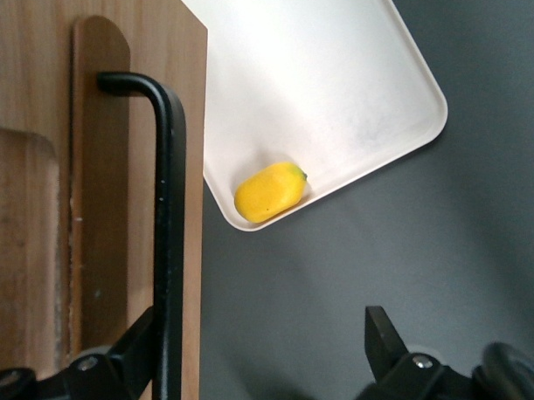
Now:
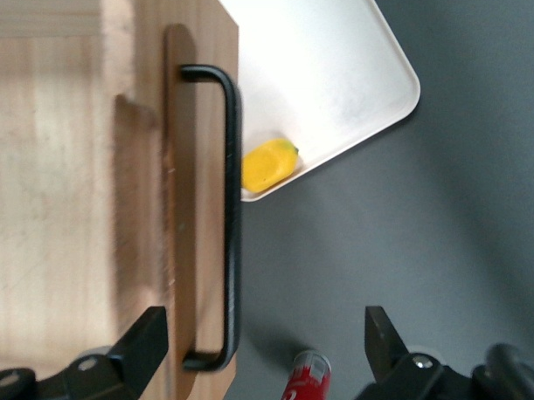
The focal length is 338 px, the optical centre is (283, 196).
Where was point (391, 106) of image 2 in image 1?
[413, 129]
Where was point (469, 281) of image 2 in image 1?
[500, 331]
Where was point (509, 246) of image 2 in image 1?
out of view
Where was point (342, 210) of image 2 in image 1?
[354, 244]
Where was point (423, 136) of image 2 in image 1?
[449, 164]
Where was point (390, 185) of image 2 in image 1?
[410, 218]
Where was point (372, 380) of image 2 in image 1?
on the gripper
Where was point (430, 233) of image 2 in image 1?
[455, 274]
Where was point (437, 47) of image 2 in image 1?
[467, 64]
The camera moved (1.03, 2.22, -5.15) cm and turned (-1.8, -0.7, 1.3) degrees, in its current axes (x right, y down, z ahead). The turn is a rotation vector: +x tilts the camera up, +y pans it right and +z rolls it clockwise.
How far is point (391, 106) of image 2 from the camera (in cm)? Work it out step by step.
Same point in image 1: (413, 129)
Lens distortion: small
Corrected for the turn = (413, 129) rotated by (1.8, 0.7, -1.3) degrees = (417, 115)
Parallax in x = 417 - 391 = 26 px
Pixels from centre = 417 - 283 = 134 px
Depth = (focal length * move right - pixels from centre * move ahead) / parallax = (338 * 1.03 - 134 * (-5.15)) / 26 = (348.14 - (-690.1)) / 26 = 1038.24 / 26 = 39.9 cm
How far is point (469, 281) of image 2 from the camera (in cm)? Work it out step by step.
Same point in image 1: (500, 331)
Lens distortion: small
Corrected for the turn = (500, 331) rotated by (1.8, 0.7, -1.3) degrees = (506, 315)
Parallax in x = 506 - 469 = 37 px
Pixels from centre = 506 - 283 = 223 px
Depth = (focal length * move right - pixels from centre * move ahead) / parallax = (338 * 1.03 - 223 * (-5.15)) / 37 = (348.14 - (-1148.45)) / 37 = 1496.59 / 37 = 40.4 cm
